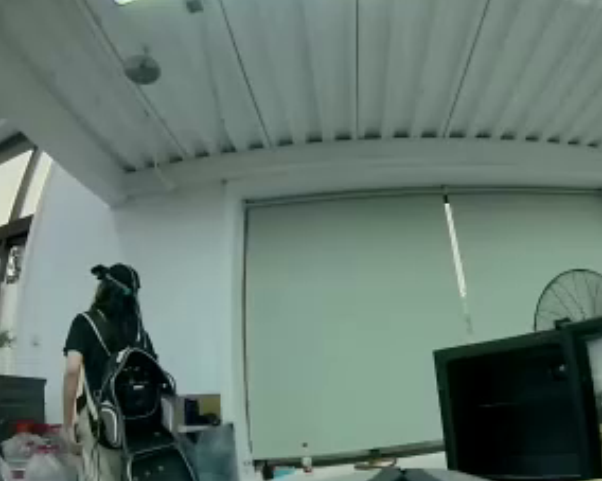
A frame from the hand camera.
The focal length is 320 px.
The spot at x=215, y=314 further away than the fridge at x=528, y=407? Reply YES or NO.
YES
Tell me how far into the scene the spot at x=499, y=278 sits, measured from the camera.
It's roughly 220.0 cm from the lens.
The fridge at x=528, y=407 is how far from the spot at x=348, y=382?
About 162.8 cm, straight-line.
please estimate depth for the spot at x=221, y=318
The spot at x=221, y=318 sits about 229.8 cm away.
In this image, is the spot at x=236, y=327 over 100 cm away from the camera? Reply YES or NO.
YES
